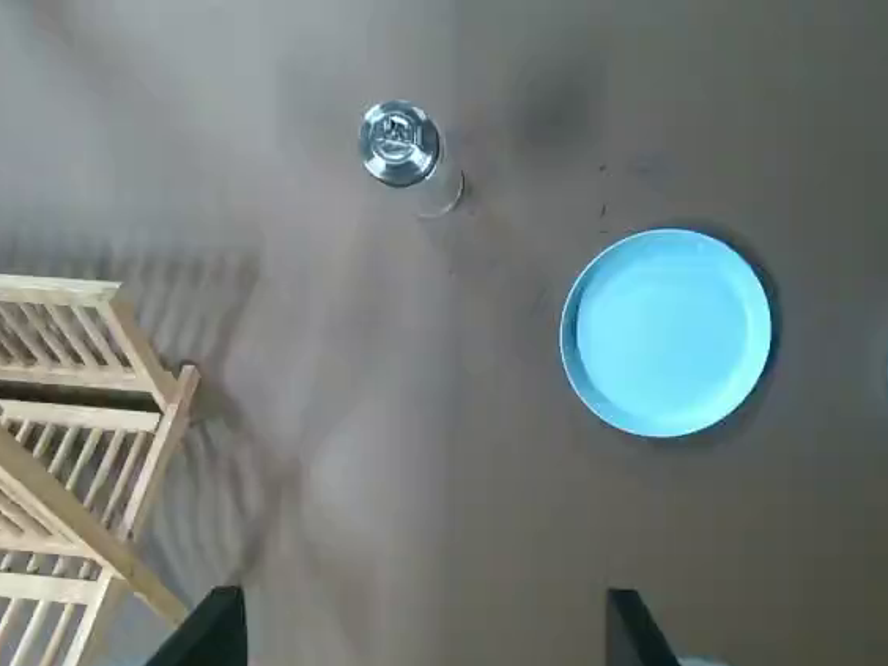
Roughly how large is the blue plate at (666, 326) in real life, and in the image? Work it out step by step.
Real size ≈ 18.8 cm
Opposite edges: (590, 408), (741, 257)
Apparent size = √((741 - 590)² + (408 - 257)²) = 214 px
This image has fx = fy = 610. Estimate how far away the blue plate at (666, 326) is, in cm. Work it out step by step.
Depth = focal length × real size / apparent size = 610 × 18.8 / 214 = 53.6 cm
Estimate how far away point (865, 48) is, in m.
0.512
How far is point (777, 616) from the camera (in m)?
0.591
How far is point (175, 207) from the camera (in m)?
0.567
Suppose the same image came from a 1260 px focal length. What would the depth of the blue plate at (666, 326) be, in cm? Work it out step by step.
Depth = focal length × real size / apparent size = 1260 × 18.8 / 214 = 110.7 cm
